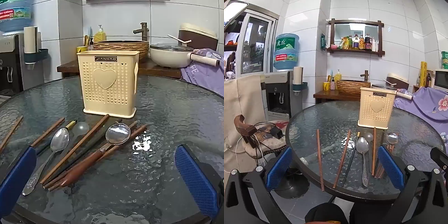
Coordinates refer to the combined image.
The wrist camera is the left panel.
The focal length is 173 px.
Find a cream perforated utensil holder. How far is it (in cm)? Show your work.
Location: (108, 85)
Endpoints: (81, 82), (136, 84)
Span in pixels = sqrt((136 - 81)**2 + (84 - 82)**2) = 55 px
Physical span ~ 13.6 cm
Distance = focal length * physical span / span in pixels = 173 * 13.6 / 55 = 42.8 cm
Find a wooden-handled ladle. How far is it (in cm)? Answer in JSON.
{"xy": [117, 135], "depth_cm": 31.1}
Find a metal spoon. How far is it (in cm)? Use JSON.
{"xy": [55, 149], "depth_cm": 30.0}
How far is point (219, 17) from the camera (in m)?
1.080
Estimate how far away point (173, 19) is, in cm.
121.4
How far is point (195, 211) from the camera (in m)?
0.163
